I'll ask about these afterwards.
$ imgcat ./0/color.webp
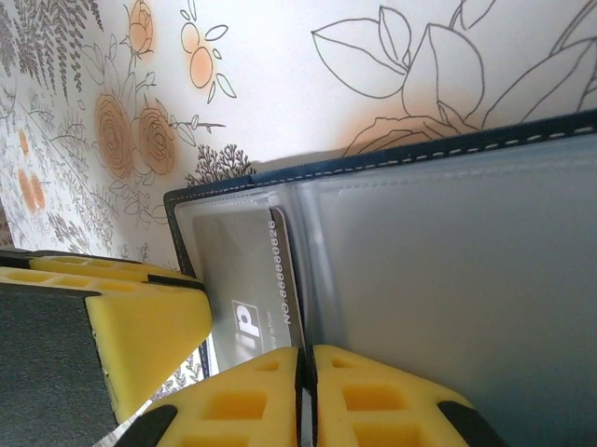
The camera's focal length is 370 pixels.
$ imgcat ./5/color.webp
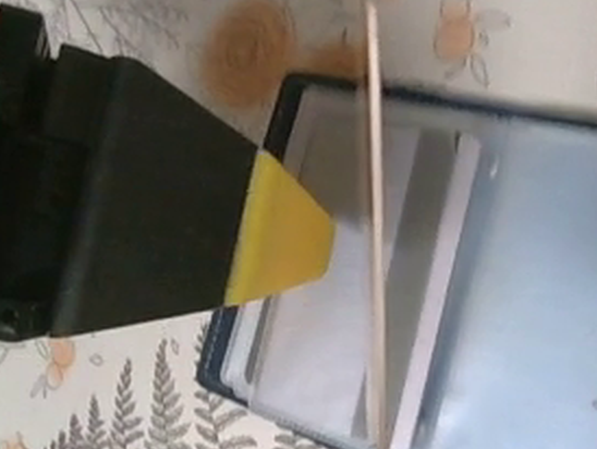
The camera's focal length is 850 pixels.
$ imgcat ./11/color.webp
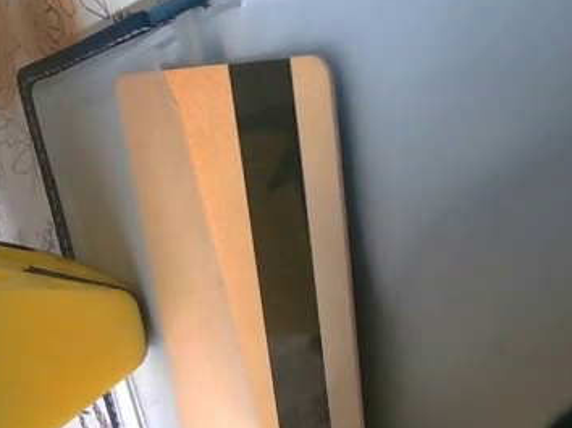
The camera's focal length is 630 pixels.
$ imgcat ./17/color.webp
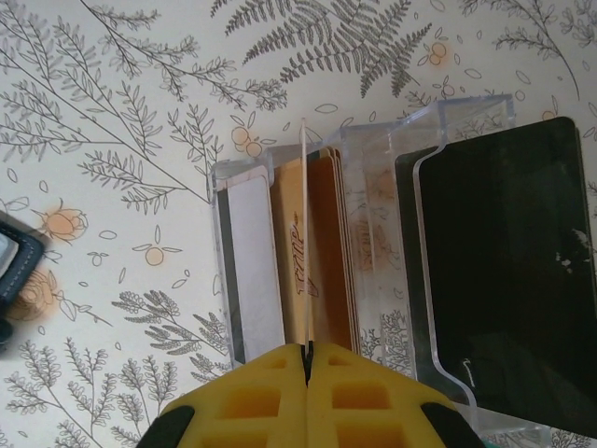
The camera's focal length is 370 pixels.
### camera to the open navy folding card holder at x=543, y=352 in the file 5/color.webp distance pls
The camera sees the open navy folding card holder at x=543, y=352 in the file 5/color.webp at a depth of 19.9 cm.

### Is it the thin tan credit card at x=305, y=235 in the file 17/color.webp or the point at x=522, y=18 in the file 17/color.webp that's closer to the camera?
Of the thin tan credit card at x=305, y=235 in the file 17/color.webp and the point at x=522, y=18 in the file 17/color.webp, nearest the camera position is the thin tan credit card at x=305, y=235 in the file 17/color.webp.

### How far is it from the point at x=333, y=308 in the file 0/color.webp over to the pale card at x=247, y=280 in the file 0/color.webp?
Going straight from the point at x=333, y=308 in the file 0/color.webp to the pale card at x=247, y=280 in the file 0/color.webp covers 3.2 cm.

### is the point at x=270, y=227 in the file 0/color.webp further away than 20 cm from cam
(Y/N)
N

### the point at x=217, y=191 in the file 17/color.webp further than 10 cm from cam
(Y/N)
Y

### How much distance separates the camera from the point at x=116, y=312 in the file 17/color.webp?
The camera is separated from the point at x=116, y=312 in the file 17/color.webp by 18.5 cm.

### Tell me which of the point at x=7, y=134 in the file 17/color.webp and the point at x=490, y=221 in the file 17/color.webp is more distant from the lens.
Comparing the point at x=490, y=221 in the file 17/color.webp and the point at x=7, y=134 in the file 17/color.webp, the more distant object is the point at x=7, y=134 in the file 17/color.webp.

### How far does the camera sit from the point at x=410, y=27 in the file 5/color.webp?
Along the camera's viewing axis, the point at x=410, y=27 in the file 5/color.webp is 25.2 cm out.

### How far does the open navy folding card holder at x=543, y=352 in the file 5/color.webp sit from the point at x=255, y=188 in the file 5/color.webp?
distance from the point at x=255, y=188 in the file 5/color.webp to the open navy folding card holder at x=543, y=352 in the file 5/color.webp is roughly 7.8 cm

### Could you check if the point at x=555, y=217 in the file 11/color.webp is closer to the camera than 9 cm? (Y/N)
Y

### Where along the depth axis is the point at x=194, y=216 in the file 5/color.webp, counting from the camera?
The range from the camera to the point at x=194, y=216 in the file 5/color.webp is 18.7 cm.

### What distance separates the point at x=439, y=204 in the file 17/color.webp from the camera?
The depth of the point at x=439, y=204 in the file 17/color.webp is 11.7 cm.

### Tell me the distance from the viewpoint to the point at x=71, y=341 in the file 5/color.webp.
The point at x=71, y=341 in the file 5/color.webp has a depth from the camera of 32.0 cm.

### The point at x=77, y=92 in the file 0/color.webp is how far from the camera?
From the look of it, the point at x=77, y=92 in the file 0/color.webp is 18.5 cm from the camera.

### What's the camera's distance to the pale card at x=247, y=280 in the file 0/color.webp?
The camera's distance to the pale card at x=247, y=280 in the file 0/color.webp comes out to 11.0 cm.

